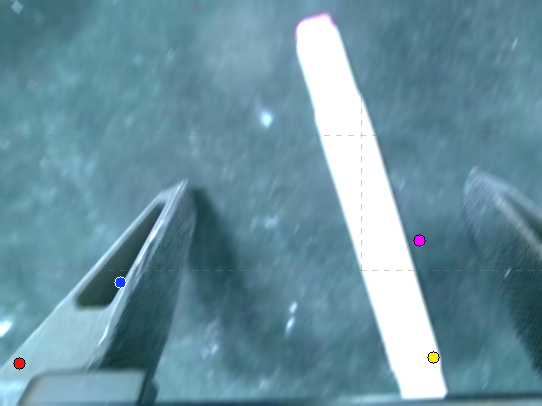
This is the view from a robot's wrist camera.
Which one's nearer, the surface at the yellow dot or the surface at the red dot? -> the surface at the red dot
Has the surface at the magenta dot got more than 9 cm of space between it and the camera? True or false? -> true
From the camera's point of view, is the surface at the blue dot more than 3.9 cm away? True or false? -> true
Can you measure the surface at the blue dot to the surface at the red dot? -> approx. 2.3 cm
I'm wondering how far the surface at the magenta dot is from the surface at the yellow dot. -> approx. 4.1 cm
